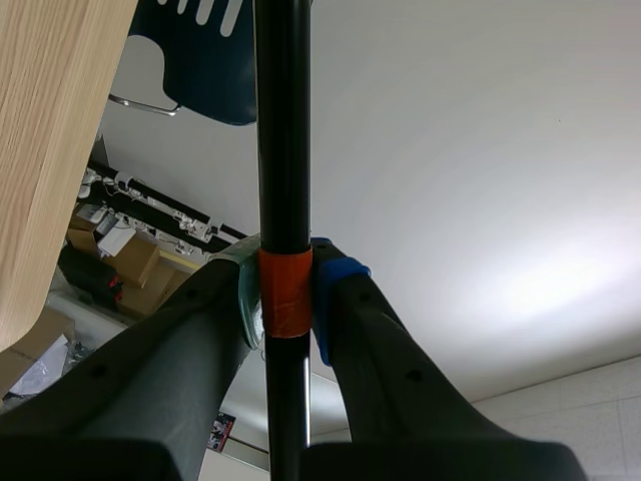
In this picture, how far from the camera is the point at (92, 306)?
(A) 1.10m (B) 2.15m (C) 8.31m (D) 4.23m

(B) 2.15m

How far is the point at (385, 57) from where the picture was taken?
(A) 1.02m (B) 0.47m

(A) 1.02m

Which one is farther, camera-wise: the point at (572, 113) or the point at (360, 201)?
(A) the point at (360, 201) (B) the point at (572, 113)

(A) the point at (360, 201)

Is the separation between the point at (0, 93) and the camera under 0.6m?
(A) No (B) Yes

(B) Yes

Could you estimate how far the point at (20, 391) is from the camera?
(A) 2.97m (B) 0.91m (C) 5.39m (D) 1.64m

(D) 1.64m

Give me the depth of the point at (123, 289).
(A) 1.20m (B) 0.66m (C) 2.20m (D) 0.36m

(C) 2.20m

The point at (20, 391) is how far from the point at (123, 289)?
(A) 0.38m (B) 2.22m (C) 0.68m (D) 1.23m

(C) 0.68m

